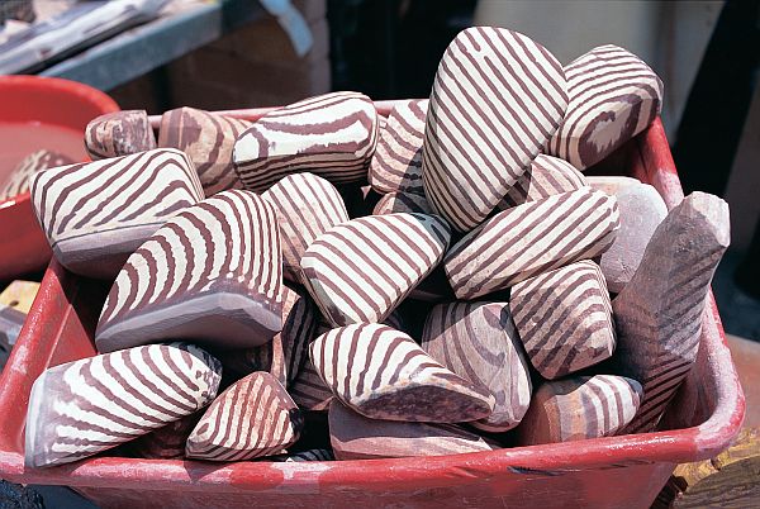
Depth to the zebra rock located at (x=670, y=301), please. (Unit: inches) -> That's 27.0 in.
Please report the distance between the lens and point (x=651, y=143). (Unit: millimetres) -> Its depth is about 862 mm.
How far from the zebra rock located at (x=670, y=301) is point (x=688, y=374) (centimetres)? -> They're about 6.1 cm apart.
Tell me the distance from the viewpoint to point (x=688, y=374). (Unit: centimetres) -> Approximately 72.2 cm.
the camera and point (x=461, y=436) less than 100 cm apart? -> yep
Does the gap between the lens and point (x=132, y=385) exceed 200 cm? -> nope
